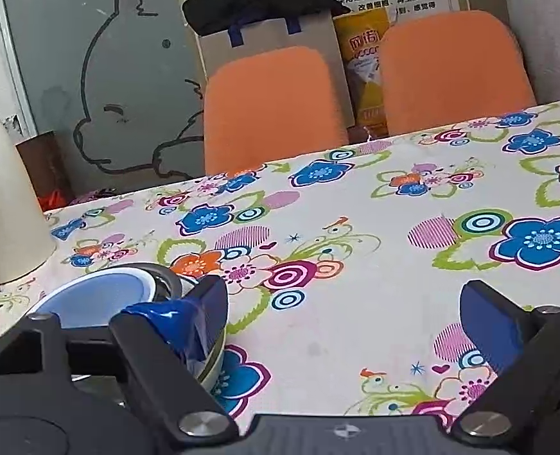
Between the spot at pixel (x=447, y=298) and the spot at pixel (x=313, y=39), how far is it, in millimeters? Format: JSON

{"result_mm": 1186}

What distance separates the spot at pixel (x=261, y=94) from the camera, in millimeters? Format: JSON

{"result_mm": 1146}

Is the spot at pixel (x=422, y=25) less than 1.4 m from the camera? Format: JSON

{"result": true}

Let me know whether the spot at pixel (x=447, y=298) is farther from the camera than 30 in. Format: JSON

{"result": false}

